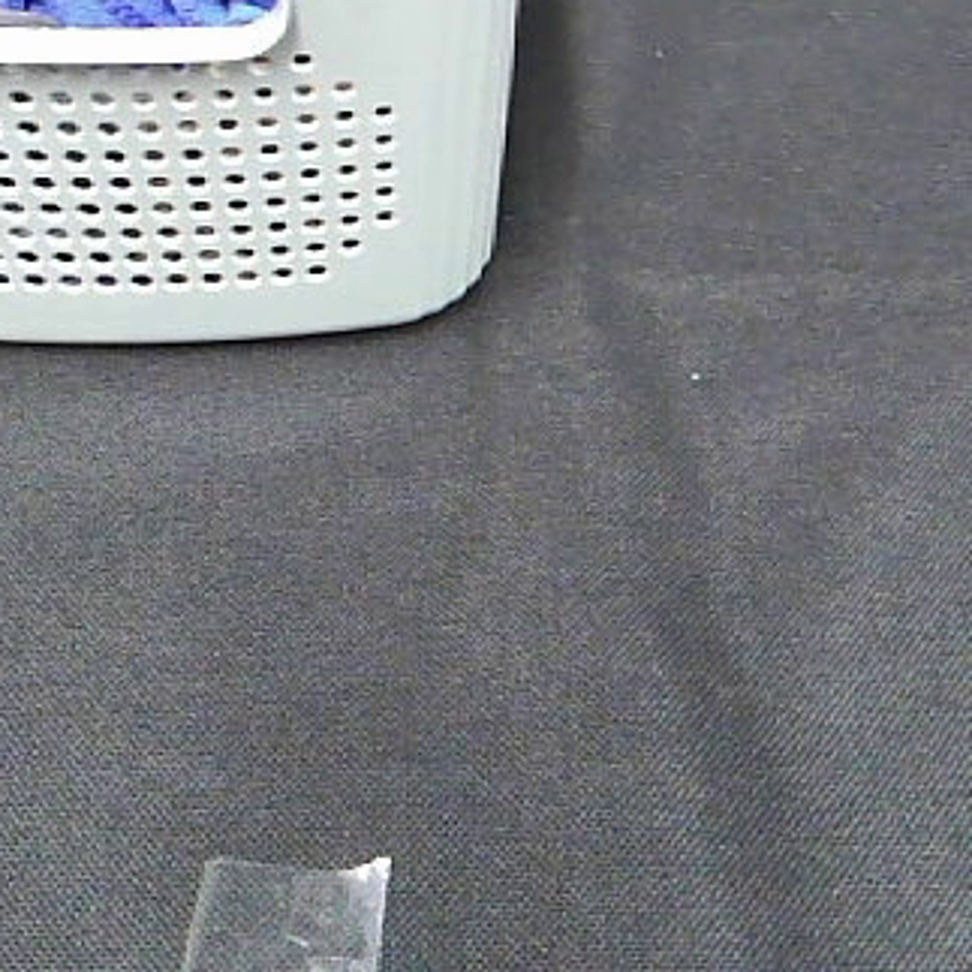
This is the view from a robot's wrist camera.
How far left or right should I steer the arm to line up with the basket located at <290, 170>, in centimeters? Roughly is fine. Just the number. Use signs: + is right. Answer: -4
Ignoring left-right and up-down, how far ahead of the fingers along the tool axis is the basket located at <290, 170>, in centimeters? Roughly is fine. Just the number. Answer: 30
